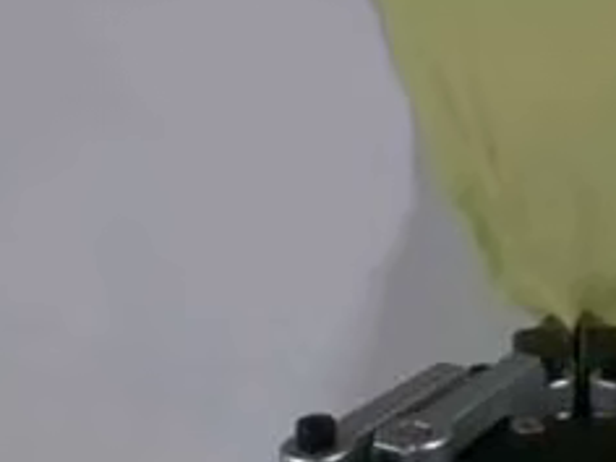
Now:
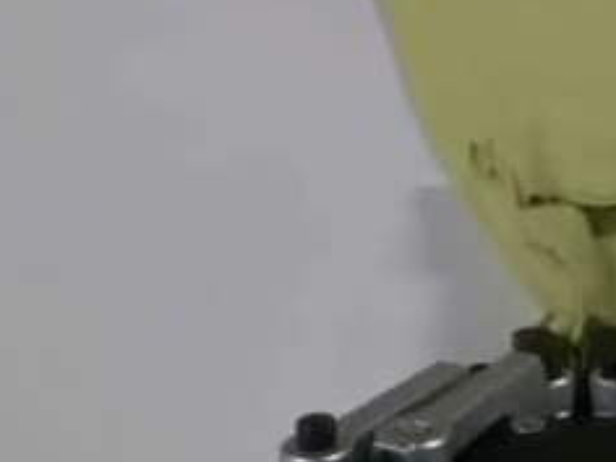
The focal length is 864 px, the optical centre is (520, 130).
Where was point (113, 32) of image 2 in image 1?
[211, 39]
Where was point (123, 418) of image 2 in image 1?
[211, 271]
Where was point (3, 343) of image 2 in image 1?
[136, 226]
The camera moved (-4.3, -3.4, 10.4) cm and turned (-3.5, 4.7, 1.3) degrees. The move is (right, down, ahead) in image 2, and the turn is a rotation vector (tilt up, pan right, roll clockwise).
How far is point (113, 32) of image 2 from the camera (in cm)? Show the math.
Match in image 1: (211, 39)
Lens distortion: small
Without the rotation = (211, 39) rotated by (3.5, -4.7, -1.3) degrees = (123, -11)
Disparity in y = -11 - 32 = -43 px
Pixels from centre = -11 - 130 = -141 px
Depth = (focal length * move down - pixels from centre * move ahead) / disparity = (864 * (-3.4) - (-141) * 10.4) / (-43) = (-2937.6 - (-1466.4)) / (-43) = -1471.2 / (-43) = 34.2 cm
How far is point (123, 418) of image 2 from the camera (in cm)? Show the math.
Match in image 1: (211, 271)
Lens distortion: small
Without the rotation = (211, 271) rotated by (3.5, -4.7, -1.3) degrees = (134, 229)
Disparity in y = 229 - 418 = -189 px
Pixels from centre = 229 - 130 = 99 px
Depth = (focal length * move down - pixels from centre * move ahead) / disparity = (864 * (-3.4) - 99 * 10.4) / (-189) = (-2937.6 - 1029.6) / (-189) = -3967.2 / (-189) = 21.0 cm
